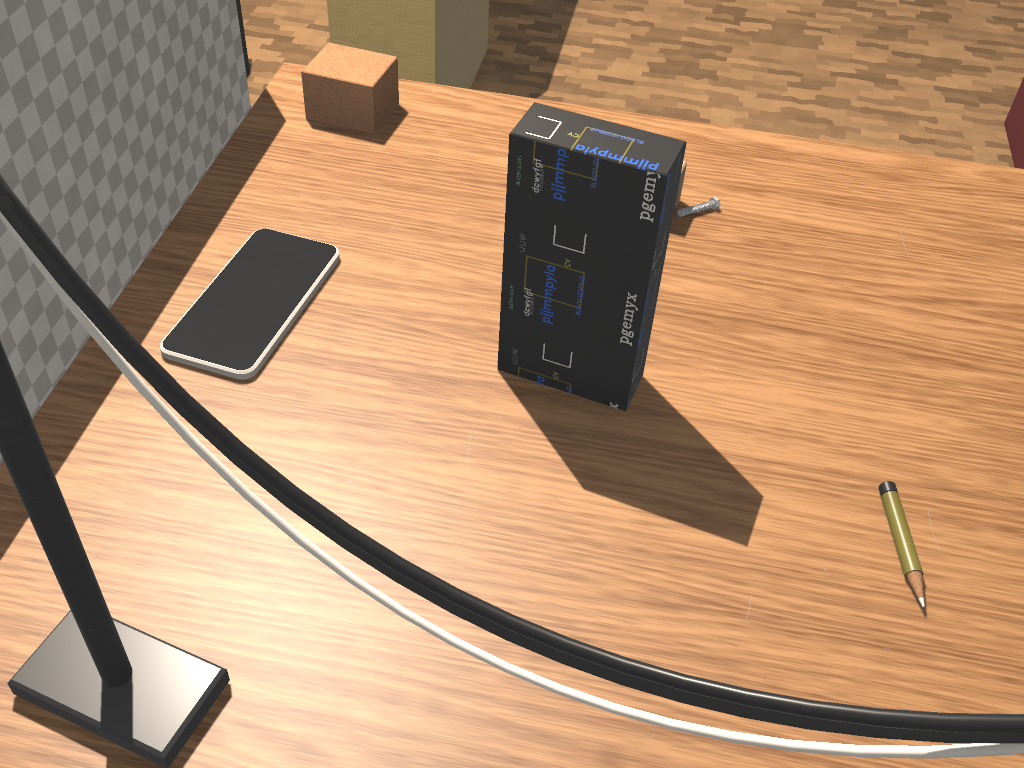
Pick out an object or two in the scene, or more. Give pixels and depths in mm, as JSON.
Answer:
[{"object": "bolt", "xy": [700, 207], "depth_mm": 861}, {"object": "phone", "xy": [250, 304], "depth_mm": 752}]

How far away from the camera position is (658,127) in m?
0.953

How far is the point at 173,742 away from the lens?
0.520 metres

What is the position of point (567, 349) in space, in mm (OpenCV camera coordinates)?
(36, -22, 690)

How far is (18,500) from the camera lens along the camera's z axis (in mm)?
634

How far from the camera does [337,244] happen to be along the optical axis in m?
0.816

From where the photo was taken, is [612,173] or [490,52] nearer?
[612,173]

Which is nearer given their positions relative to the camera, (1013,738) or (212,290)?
(1013,738)

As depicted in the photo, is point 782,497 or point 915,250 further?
point 915,250

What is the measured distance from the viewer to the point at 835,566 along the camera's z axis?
0.628m

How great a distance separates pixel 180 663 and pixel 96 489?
14.7 cm

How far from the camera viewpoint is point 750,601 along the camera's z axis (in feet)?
1.994

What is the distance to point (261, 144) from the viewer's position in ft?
2.972

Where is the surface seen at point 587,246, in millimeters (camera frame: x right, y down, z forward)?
(44, -80, 628)

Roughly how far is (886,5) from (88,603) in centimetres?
278.5

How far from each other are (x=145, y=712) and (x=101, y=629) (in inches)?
2.17

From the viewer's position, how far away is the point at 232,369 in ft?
2.319
